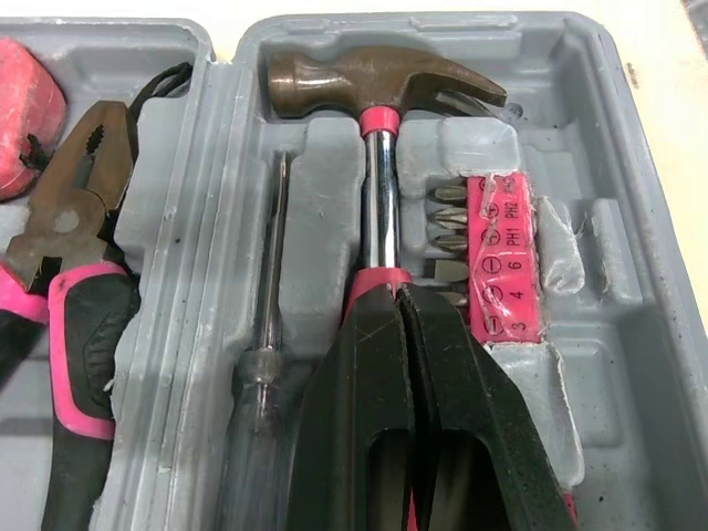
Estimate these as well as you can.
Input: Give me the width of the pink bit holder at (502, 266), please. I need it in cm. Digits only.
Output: 1.6
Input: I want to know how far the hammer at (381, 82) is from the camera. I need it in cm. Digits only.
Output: 12.8
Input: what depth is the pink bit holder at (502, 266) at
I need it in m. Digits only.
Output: 0.105
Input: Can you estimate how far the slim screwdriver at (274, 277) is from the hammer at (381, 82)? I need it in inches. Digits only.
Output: 2.6
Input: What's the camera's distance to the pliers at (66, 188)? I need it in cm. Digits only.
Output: 11.9
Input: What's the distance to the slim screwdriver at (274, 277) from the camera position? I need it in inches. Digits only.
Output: 4.3
